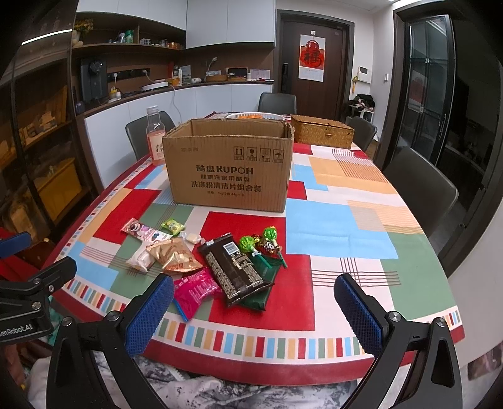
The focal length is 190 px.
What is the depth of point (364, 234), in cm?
33.4
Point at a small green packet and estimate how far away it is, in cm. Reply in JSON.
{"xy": [172, 226], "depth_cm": 32.4}
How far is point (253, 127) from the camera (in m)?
0.41
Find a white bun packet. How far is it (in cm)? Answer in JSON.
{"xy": [141, 259], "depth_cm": 24.6}
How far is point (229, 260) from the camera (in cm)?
26.3
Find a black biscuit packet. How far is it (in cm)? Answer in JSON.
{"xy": [234, 271], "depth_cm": 24.6}
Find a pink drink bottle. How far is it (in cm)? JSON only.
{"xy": [155, 138], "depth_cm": 50.2}
